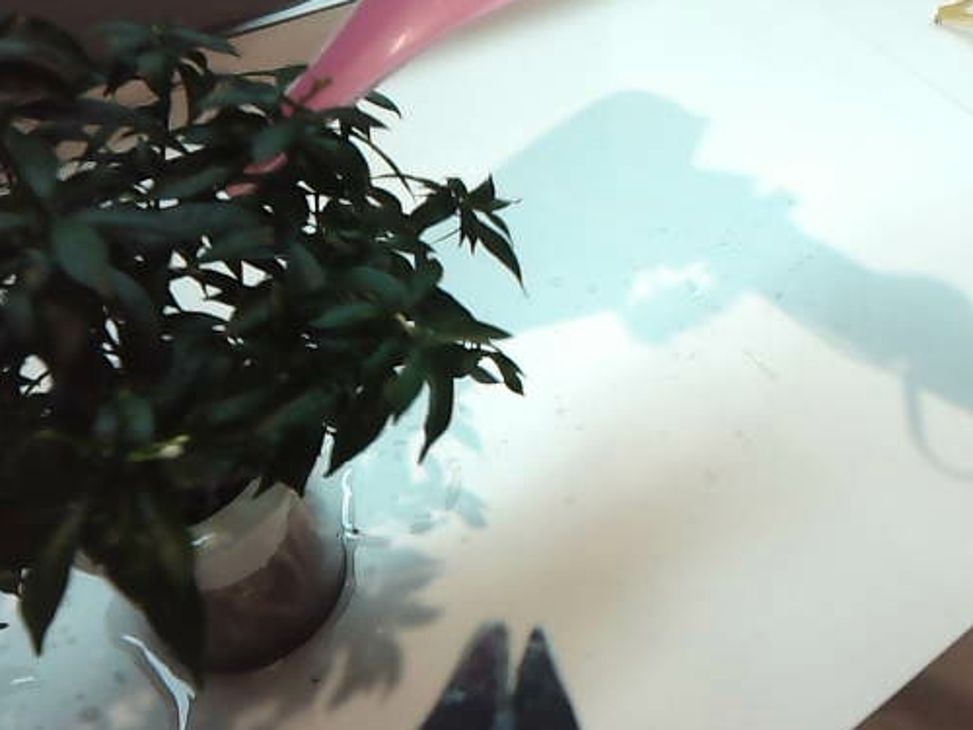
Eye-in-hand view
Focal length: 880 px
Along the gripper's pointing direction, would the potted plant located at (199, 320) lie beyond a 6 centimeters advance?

Yes

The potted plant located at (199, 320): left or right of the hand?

Left

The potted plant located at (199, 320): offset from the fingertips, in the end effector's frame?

Left by 9.6 centimeters, down by 3.5 centimeters, forward by 13.4 centimeters

